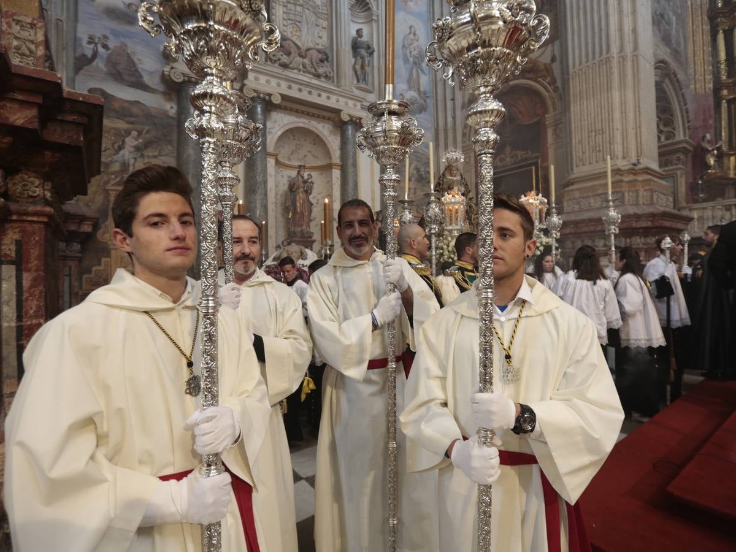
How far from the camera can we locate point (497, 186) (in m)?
15.7

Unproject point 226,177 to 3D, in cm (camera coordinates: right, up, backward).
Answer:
(-72, 50, -213)

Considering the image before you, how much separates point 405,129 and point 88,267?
9085 millimetres

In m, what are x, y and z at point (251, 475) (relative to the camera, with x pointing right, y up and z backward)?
(-0.44, -0.76, -1.61)

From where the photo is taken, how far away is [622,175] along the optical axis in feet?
37.3

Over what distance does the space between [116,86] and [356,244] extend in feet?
32.5

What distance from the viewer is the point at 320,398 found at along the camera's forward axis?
5.16 metres

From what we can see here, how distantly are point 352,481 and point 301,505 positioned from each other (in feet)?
3.31

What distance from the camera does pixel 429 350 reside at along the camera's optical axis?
6.29 feet

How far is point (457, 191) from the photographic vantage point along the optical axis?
1012cm

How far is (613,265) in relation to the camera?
617 cm

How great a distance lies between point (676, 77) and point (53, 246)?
18614 mm

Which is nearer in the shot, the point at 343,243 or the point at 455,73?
the point at 455,73

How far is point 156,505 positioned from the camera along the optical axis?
1.29 metres

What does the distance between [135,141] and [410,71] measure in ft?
33.8

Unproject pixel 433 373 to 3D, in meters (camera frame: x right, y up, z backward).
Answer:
(0.29, -0.43, -1.87)

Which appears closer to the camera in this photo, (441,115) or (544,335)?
(544,335)

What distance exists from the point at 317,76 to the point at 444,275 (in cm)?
1095

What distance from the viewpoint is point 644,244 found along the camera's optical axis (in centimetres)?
1054

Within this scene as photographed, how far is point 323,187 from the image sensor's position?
43.7 ft

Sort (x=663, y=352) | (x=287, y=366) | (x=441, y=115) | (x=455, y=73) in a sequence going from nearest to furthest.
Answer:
(x=455, y=73), (x=287, y=366), (x=663, y=352), (x=441, y=115)

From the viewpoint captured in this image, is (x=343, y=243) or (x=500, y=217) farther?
(x=343, y=243)

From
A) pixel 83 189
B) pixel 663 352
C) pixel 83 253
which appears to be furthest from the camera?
pixel 83 253
